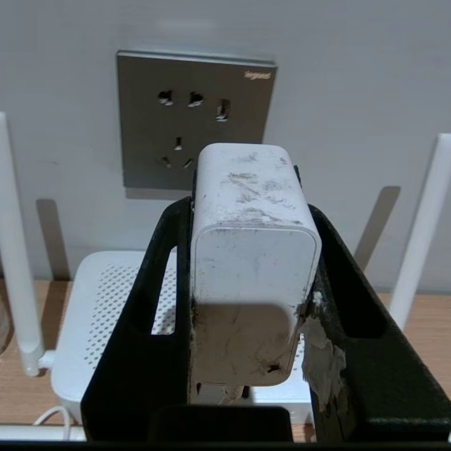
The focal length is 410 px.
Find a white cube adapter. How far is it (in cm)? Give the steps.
Position in the image: (252, 250)
Edge pixels: (190, 261), (316, 270)
Apparent size = √((316 - 190)² + (270 - 261)²) = 126 px
Actual size ≈ 3.1 cm
Depth = focal length × actual size / apparent size = 410 × 3.1 / 126 = 10.1 cm
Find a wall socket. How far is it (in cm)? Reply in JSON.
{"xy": [194, 119], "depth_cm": 23.9}
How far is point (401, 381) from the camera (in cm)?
7.4
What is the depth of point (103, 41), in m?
0.218
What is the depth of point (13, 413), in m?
0.263
